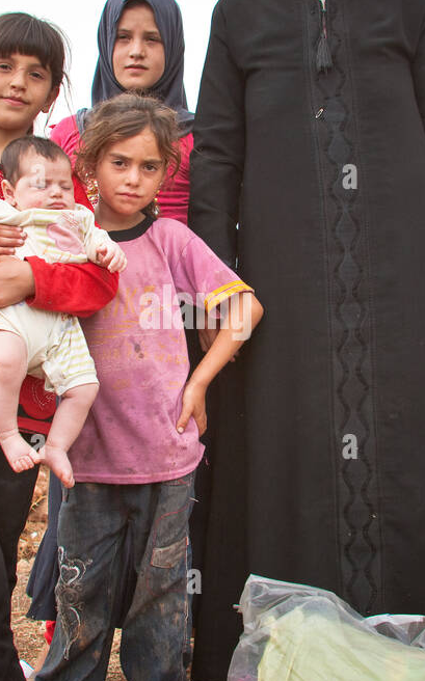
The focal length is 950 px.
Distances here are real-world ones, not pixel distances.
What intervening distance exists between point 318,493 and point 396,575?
0.31 meters

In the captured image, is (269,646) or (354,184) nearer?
(269,646)

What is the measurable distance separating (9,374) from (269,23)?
140 centimetres

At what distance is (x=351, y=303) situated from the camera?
2.70m

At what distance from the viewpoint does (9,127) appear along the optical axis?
250 cm

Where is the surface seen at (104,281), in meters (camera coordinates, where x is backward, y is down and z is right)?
(-2.33, -0.14, -0.27)

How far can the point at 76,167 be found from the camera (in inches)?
102

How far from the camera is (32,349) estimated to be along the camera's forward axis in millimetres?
2241

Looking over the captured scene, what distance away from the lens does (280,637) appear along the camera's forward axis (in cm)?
230

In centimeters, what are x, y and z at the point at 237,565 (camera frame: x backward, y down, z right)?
(-287, 68, 8)

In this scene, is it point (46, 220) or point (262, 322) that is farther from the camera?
point (262, 322)

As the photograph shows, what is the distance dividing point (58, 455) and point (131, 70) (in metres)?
1.43

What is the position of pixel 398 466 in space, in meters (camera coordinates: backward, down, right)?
(-2.66, 0.35, 0.52)

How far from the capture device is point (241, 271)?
9.40ft

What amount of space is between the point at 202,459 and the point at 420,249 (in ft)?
2.91

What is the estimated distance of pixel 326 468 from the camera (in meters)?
2.67

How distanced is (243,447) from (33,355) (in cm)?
85

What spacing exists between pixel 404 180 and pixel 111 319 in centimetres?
95

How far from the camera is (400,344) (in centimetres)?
269

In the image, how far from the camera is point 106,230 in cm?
254
